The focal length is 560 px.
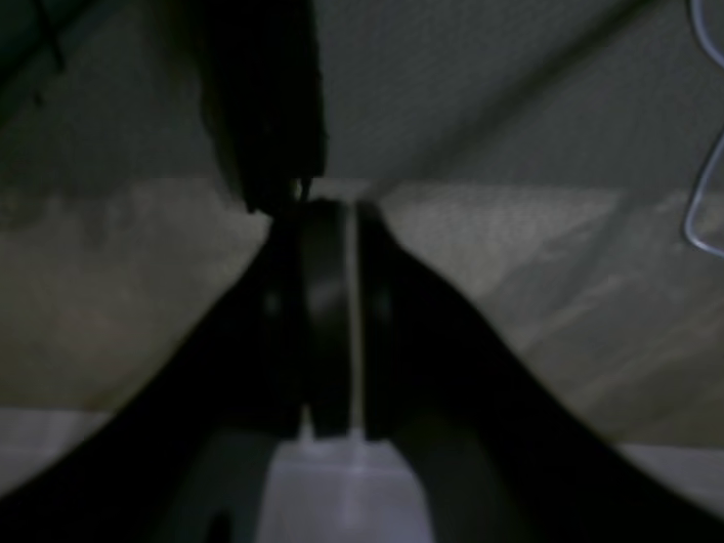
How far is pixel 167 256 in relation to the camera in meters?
0.83

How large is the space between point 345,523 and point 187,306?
1.496 ft

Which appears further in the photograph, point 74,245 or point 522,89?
point 74,245

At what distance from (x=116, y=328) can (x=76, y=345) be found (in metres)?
0.10

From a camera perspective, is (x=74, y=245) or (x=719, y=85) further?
(x=74, y=245)

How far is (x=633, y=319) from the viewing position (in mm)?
879

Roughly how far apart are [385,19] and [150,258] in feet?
1.58

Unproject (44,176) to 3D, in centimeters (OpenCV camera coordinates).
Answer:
(-42.6, -12.6, 74.2)

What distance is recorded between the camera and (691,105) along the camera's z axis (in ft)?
2.14

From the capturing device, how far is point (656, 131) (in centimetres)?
67.3

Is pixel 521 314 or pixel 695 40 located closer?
pixel 695 40

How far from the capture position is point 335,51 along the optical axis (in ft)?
2.02

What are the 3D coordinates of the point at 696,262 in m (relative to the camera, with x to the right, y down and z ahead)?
(0.470, -0.012, 0.801)

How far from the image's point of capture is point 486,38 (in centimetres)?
60.5

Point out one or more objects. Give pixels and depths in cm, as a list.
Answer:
- black box (264, 90): 63.5 cm

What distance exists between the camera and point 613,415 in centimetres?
103.9

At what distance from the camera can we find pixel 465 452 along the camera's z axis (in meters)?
0.07
